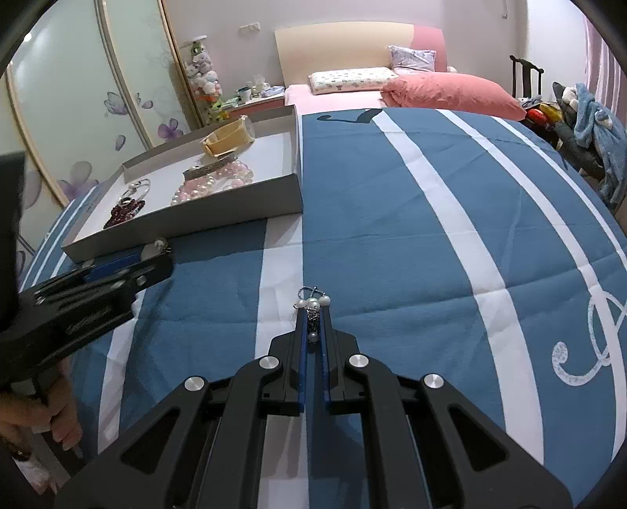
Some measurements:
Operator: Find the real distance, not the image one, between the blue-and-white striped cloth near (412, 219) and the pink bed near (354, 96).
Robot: 1517 mm
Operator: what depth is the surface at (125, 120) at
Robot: 975 mm
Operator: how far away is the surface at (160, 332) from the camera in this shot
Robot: 136 mm
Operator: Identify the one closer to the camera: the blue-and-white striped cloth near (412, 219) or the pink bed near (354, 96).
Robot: the blue-and-white striped cloth
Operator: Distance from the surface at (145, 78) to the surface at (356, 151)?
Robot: 1853 mm
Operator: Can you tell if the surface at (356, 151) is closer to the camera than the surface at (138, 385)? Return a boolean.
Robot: false
